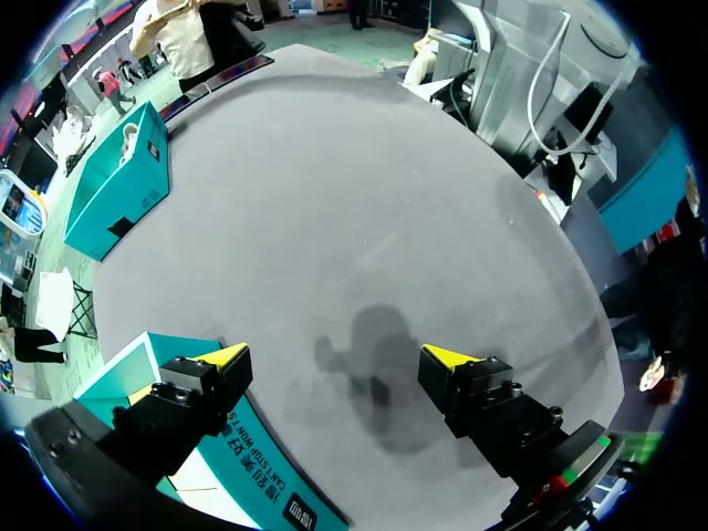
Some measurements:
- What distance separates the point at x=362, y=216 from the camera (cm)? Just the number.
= 34.0
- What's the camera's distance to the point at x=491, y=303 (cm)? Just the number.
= 28.7
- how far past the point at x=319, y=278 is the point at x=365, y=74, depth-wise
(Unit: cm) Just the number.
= 17.6
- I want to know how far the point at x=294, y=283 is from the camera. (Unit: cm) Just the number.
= 31.2
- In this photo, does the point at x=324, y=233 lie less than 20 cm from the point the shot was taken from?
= no
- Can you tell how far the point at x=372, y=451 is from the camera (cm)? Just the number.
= 23.4
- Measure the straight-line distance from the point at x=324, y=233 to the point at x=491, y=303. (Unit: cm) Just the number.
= 26.4
